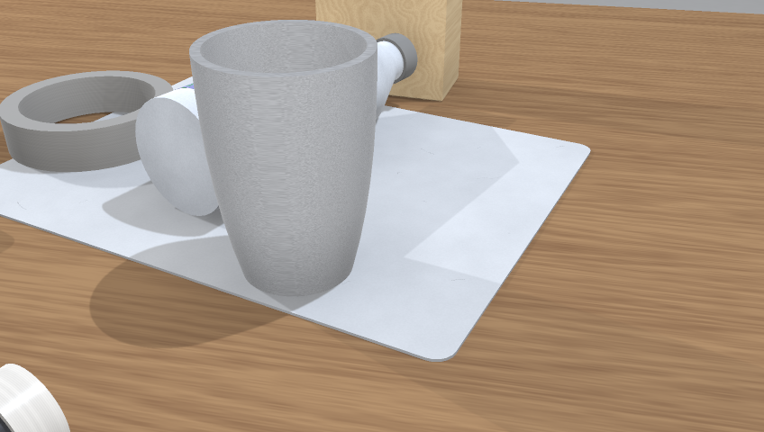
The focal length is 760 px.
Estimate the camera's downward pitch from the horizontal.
30 deg.
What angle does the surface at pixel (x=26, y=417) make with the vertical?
40 deg.
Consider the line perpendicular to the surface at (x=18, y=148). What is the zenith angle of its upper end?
90 deg.
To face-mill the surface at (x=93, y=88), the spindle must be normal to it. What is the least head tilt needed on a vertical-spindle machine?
90 deg.
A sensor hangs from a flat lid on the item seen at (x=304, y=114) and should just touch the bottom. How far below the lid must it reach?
9.7 centimetres.
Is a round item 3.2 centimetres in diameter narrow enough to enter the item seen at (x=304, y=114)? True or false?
True.
